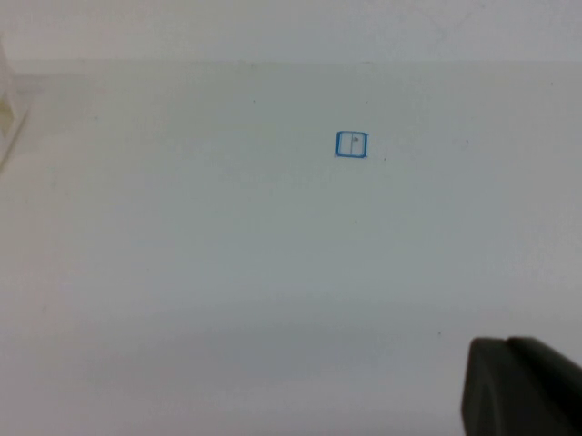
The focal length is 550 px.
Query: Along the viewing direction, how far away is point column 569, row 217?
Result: The distance between the lens and point column 569, row 217 is 32 cm.
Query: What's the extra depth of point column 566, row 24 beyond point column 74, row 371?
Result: Depth-wise, point column 566, row 24 exceeds point column 74, row 371 by 19 cm.
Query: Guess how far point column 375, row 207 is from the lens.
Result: The distance from the camera to point column 375, row 207 is 32 cm.
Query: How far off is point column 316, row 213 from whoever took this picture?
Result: The distance from the camera to point column 316, row 213 is 31 cm.
